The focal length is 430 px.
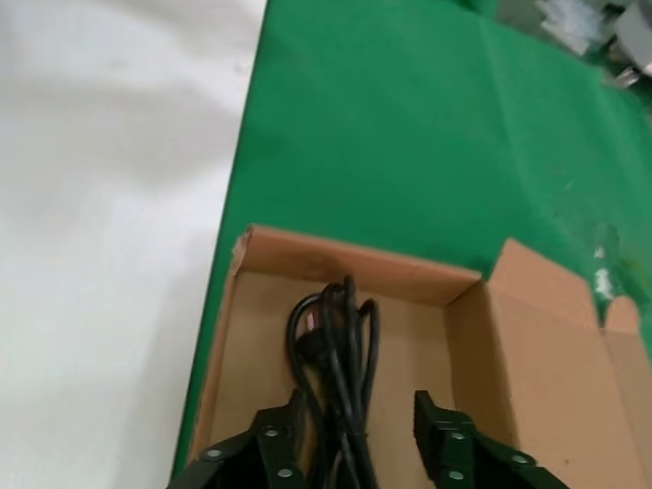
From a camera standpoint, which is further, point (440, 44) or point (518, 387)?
point (440, 44)

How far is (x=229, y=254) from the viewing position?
308 mm

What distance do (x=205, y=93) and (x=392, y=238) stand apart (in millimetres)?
203

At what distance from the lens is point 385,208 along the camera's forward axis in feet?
1.250

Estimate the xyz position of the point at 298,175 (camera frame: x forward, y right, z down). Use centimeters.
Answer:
(36.4, -2.3, -5.8)

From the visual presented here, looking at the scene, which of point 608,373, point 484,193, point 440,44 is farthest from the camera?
point 440,44

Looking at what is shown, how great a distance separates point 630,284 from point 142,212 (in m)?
0.479

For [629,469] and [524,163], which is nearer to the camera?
[629,469]

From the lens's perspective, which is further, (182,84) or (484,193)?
(484,193)

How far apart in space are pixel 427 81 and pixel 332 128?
0.536ft

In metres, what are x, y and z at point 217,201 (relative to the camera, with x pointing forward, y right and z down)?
(0.324, -0.081, -0.032)

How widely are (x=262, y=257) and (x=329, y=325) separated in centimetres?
6.6

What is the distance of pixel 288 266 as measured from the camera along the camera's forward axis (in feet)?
1.001

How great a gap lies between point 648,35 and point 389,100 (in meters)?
2.573

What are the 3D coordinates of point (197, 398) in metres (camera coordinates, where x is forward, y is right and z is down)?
(0.256, -0.076, 0.091)

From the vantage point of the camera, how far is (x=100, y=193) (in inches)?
11.60

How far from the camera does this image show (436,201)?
40.7 centimetres

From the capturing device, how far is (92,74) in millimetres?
339

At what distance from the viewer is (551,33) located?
7.575 ft

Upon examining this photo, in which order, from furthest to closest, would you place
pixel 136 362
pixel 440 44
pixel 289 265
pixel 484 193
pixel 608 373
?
1. pixel 440 44
2. pixel 484 193
3. pixel 608 373
4. pixel 289 265
5. pixel 136 362

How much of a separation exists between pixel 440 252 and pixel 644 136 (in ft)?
1.540

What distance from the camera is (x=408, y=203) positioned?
39.3 centimetres

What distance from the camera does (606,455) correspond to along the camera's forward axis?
1.011ft
